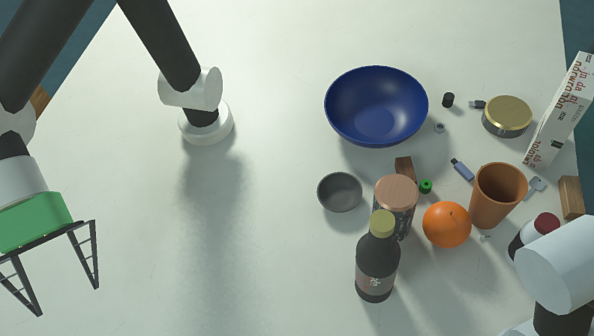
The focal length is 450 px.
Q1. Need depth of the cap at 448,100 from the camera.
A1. 881 mm

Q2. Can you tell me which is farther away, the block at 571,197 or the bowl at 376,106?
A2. The bowl

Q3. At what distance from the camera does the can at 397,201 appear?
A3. 661 mm

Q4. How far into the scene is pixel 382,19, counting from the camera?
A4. 1063 mm

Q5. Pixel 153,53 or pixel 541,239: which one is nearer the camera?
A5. Pixel 541,239

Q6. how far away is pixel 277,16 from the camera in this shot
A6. 1105 mm

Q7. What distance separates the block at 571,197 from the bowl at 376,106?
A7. 384 mm

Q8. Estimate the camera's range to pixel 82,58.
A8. 1088 mm

